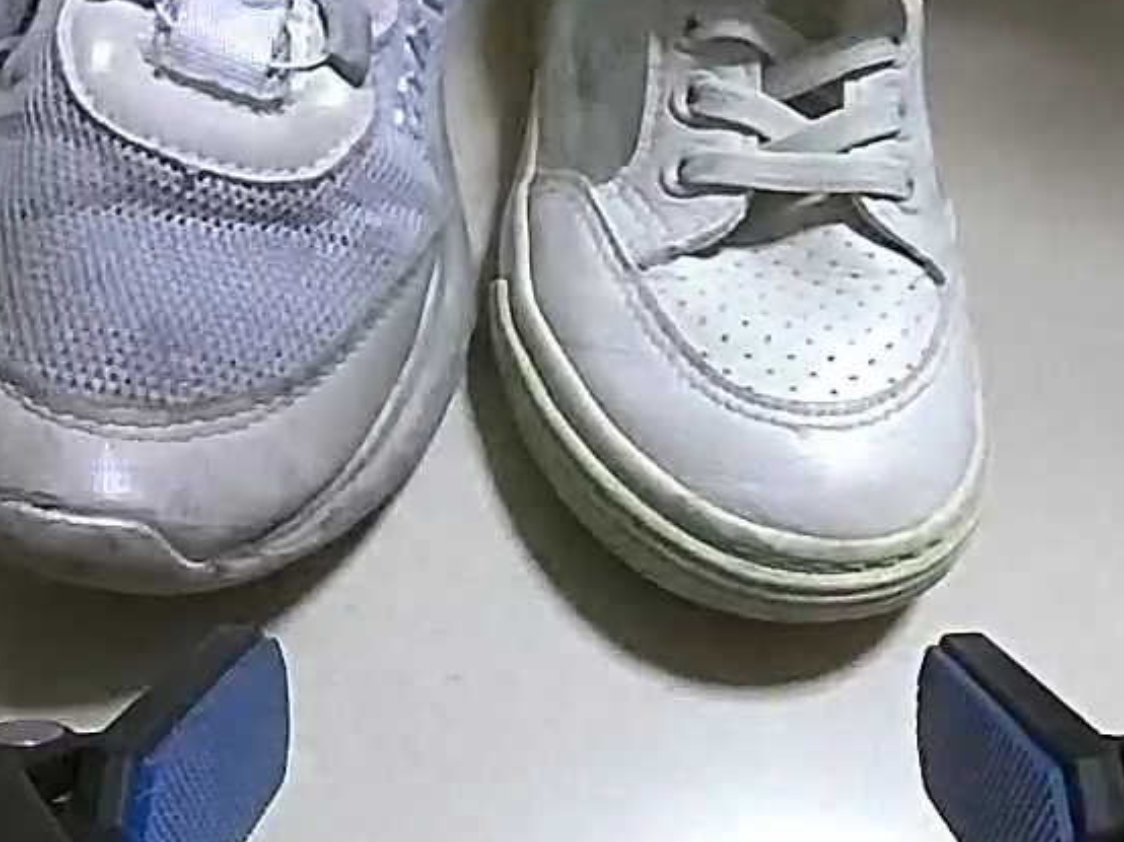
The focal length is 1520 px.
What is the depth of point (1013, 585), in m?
0.250
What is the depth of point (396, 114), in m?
0.237
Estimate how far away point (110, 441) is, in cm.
18.7
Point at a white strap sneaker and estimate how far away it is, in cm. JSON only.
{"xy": [737, 362], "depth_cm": 22.5}
